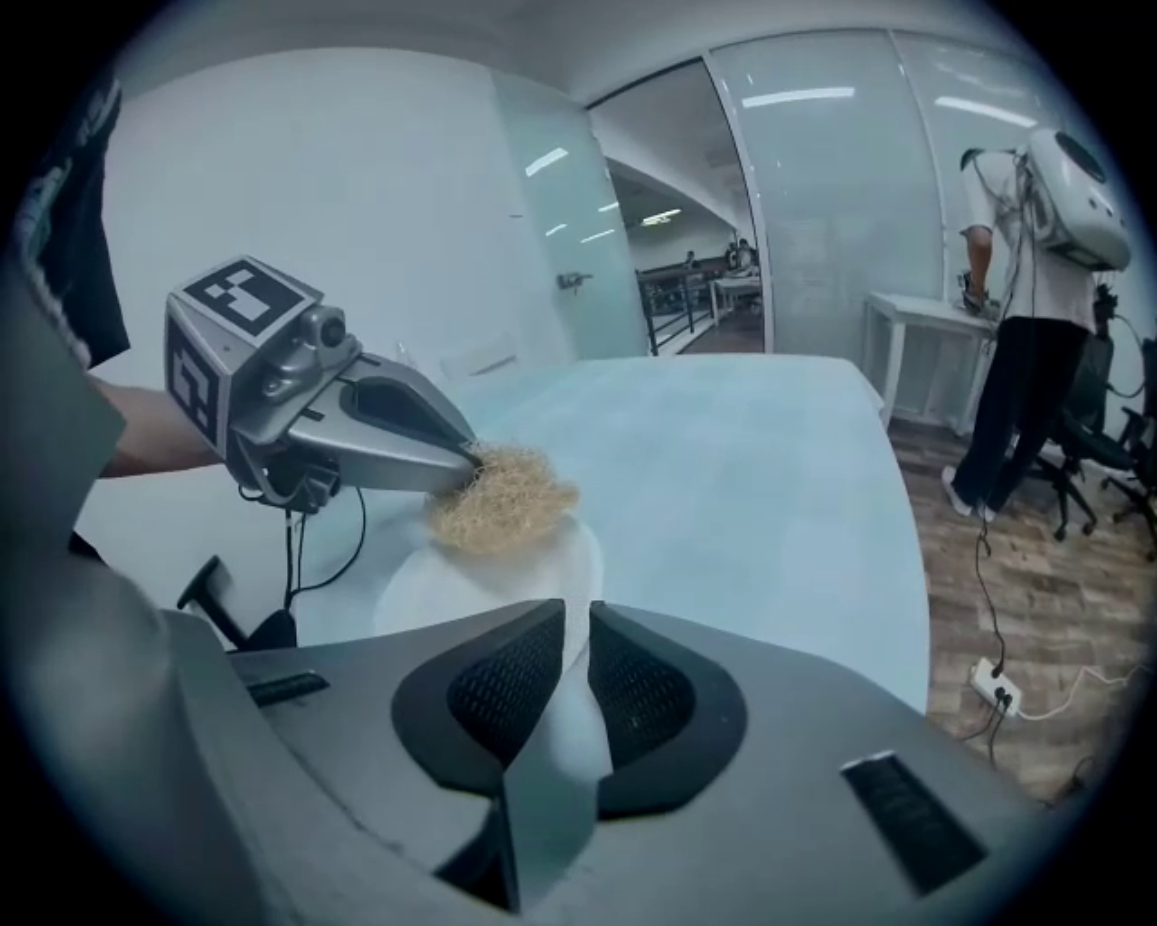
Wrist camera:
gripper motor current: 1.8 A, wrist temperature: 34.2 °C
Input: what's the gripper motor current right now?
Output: 1.8 A
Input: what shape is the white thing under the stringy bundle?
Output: it looks round.
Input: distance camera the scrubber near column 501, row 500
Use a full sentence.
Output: The scrubber near column 501, row 500 has a depth from the camera of 13.5cm.
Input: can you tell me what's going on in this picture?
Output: a gripper on someone's arm is holding a tan, stringy bundle over a white round item on a pale blue table, while another person stands at a small desk in the background.
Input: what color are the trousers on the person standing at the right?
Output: they're dark, close to black or navy.
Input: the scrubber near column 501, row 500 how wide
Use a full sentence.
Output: To fit around the scrubber near column 501, row 500, the fingers should spread 5.0cm.
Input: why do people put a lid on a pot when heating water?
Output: it keeps the heat in so the water boils faster.
